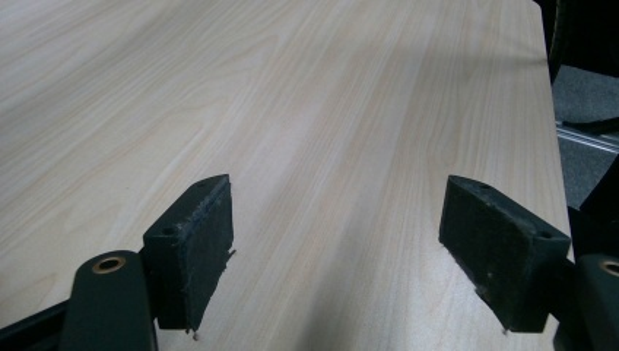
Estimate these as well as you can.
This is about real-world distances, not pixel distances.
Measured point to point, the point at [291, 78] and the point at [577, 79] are 181 centimeters apart.
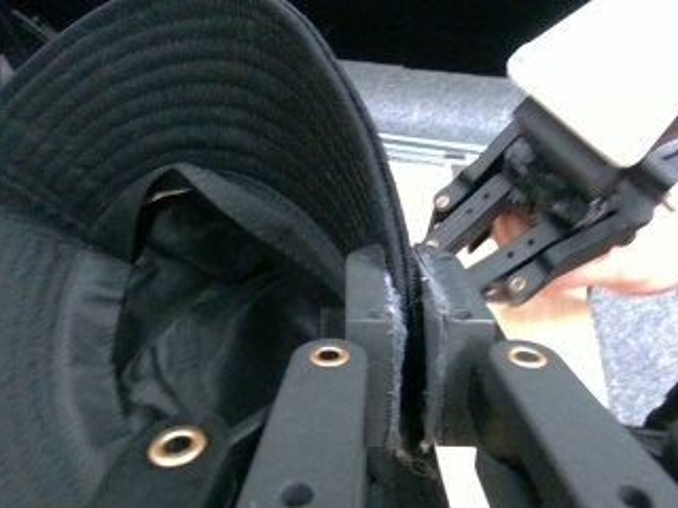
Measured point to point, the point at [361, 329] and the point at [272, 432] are 3 centimeters apart.
